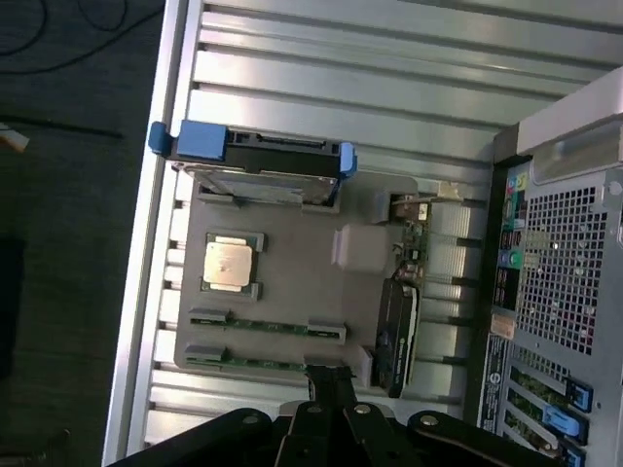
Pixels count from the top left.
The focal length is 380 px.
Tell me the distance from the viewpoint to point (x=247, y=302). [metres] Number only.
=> 0.367
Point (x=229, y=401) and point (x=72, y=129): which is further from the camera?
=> point (x=72, y=129)
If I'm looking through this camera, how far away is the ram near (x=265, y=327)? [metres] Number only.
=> 0.358
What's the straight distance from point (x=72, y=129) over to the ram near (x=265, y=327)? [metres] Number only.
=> 1.112
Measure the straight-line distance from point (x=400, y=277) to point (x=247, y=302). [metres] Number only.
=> 0.145
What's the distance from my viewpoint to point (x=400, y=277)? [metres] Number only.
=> 0.325
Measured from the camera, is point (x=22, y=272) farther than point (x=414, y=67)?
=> Yes.
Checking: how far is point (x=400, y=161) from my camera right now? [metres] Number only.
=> 0.384
